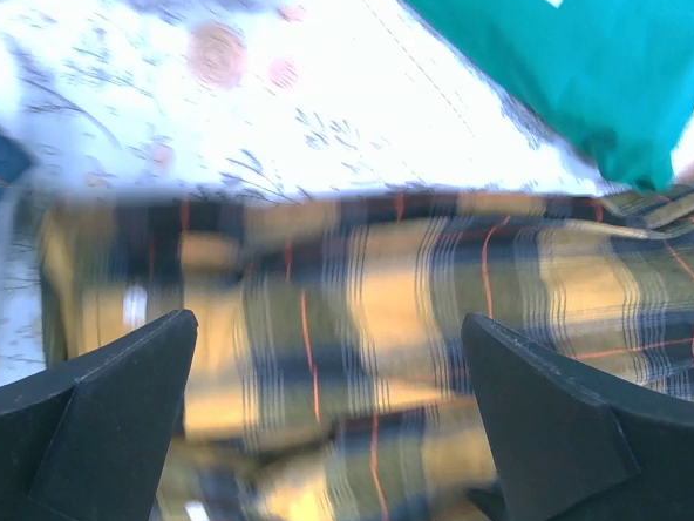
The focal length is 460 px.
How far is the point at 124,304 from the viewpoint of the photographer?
0.875 ft

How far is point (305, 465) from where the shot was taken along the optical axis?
0.985 feet

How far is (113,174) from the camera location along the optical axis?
0.885ft

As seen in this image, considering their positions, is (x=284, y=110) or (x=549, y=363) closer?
(x=549, y=363)

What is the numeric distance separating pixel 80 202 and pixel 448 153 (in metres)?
0.233

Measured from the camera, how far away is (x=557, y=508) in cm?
9.0

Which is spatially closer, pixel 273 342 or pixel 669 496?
pixel 669 496

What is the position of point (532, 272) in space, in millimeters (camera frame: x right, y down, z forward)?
(125, 8, 313)

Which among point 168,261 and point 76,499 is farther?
point 168,261

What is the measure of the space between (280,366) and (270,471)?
7.6 cm

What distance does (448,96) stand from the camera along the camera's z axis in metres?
0.301

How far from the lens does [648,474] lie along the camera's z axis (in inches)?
2.53

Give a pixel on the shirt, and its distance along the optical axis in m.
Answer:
[341,335], 0.288 m

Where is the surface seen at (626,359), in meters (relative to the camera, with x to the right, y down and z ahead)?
(0.194, 0.069, 0.321)

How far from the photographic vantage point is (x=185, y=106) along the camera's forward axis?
10.68 inches

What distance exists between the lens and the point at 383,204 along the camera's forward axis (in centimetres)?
30.4

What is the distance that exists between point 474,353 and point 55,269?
0.241 meters

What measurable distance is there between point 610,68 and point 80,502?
0.306m
